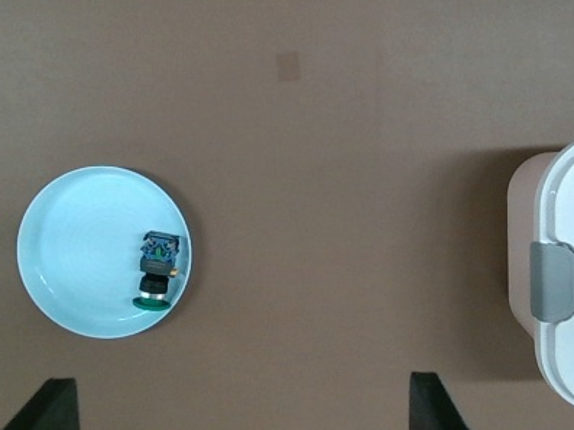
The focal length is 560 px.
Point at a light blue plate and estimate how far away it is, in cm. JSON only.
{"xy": [86, 223], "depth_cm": 60.1}
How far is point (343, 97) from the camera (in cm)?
59.2
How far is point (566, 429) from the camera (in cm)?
62.0
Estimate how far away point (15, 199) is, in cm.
60.3
